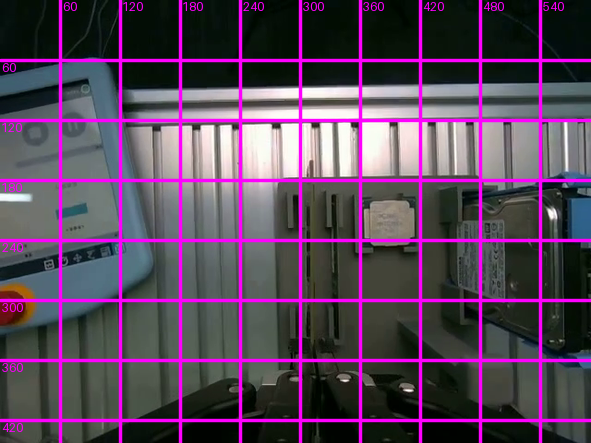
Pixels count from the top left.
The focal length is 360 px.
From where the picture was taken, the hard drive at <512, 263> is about 0.26 meters away.
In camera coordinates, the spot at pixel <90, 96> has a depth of 0.33 meters.
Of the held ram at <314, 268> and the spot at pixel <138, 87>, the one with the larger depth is the spot at pixel <138, 87>.
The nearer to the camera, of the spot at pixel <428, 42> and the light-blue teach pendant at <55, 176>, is the light-blue teach pendant at <55, 176>.
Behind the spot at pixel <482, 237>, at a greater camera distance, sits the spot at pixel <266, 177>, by 0.07 meters.
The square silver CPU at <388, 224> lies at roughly 0.35 meters from the camera.
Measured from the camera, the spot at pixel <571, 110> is 0.38 meters away.
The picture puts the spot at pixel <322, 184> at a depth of 0.36 meters.
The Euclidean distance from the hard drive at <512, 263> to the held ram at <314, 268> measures 0.17 meters.
